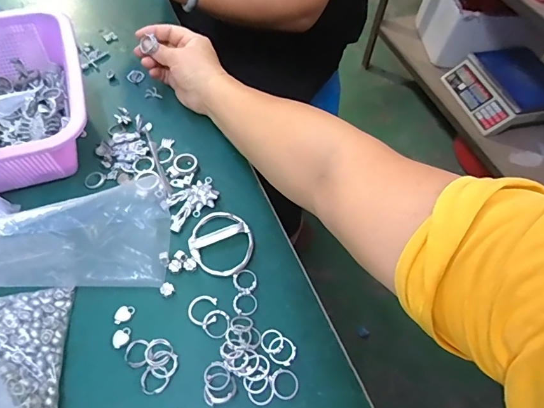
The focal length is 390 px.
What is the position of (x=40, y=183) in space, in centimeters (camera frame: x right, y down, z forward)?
(-24.0, -2.1, 39.6)

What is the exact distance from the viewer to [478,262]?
0.20 meters

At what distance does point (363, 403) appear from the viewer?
0.30 meters

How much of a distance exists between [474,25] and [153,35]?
1074 mm

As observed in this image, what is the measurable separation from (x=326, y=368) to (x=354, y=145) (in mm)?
182

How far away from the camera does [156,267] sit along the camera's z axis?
0.35 m

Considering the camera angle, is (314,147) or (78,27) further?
(78,27)

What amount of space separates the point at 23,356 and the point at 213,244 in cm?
17.1

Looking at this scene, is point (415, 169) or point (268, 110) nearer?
point (415, 169)

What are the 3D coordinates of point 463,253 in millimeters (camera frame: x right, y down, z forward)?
(98, 25, 200)

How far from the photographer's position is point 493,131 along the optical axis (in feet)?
3.69

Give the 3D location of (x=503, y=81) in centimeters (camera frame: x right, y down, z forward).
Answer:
(65.6, -34.8, 112.1)

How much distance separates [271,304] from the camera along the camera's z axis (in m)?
0.34

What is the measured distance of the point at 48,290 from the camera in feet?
1.07

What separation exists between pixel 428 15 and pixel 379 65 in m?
0.29

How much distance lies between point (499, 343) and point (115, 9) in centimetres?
63.2

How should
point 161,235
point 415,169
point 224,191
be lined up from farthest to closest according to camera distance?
1. point 224,191
2. point 161,235
3. point 415,169

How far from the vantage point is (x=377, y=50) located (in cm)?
152.1

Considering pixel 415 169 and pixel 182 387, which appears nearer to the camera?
pixel 415 169

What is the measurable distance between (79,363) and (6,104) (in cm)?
29.0

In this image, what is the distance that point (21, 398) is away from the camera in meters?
0.26

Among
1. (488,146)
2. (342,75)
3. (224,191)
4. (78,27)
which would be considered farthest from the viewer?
(342,75)

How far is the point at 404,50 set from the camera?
54.25 inches
